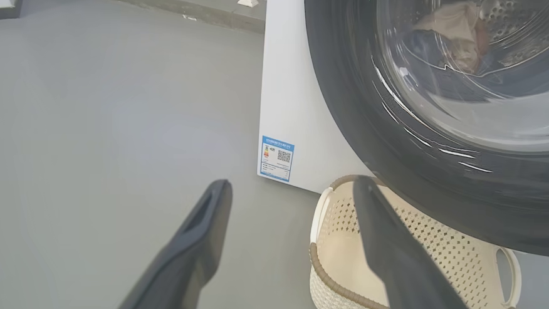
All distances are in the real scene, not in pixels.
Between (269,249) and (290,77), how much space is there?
11.89 inches

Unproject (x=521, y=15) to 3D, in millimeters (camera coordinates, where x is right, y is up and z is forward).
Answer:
(351, 198, 388)

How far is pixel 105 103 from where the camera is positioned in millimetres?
818

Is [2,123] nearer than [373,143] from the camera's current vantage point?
No

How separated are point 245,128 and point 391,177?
0.45 metres

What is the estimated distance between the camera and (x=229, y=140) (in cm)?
76.0

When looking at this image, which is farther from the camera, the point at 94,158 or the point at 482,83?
the point at 94,158

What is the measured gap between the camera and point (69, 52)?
99.2cm

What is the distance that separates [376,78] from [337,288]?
280 mm

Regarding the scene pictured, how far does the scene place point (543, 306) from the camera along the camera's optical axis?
505 millimetres

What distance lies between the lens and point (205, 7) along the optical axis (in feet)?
3.72

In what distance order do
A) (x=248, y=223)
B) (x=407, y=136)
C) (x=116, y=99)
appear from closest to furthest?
1. (x=407, y=136)
2. (x=248, y=223)
3. (x=116, y=99)

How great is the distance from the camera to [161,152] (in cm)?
71.1

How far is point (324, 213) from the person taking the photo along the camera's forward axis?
1.577ft

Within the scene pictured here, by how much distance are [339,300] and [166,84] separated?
2.477 ft

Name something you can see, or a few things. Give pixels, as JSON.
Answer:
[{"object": "basket", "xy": [339, 282]}]

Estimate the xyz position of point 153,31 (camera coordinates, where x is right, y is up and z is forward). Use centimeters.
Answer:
(-44.9, 45.7, 113.9)

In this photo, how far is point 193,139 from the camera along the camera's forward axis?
75.0cm
